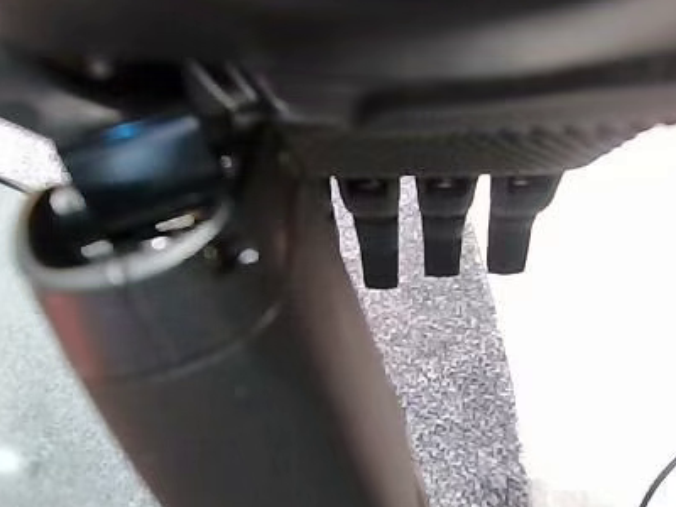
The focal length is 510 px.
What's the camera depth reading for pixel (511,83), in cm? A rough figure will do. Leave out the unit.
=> 5
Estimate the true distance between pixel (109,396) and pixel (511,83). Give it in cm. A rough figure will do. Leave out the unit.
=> 5
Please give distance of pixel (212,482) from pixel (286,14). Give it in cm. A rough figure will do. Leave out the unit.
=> 5
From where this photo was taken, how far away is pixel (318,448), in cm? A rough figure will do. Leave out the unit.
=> 6
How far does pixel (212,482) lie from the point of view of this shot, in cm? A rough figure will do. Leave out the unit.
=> 6
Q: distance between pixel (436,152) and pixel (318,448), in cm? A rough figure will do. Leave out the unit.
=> 4
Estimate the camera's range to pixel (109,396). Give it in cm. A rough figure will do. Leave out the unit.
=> 5
